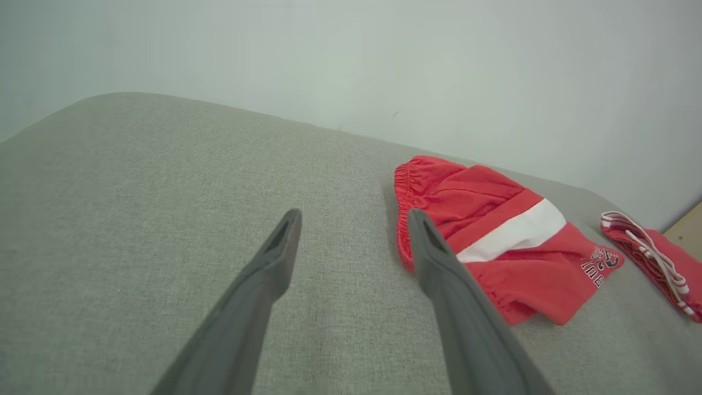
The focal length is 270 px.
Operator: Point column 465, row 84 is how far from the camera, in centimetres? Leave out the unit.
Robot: 60
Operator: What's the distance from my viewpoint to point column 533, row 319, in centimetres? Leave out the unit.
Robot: 23
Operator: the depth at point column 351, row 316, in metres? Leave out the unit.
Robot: 0.19
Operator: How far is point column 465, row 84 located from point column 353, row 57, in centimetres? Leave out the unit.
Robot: 26
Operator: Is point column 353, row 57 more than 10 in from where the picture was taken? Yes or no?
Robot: Yes.
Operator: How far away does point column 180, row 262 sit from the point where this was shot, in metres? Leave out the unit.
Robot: 0.18
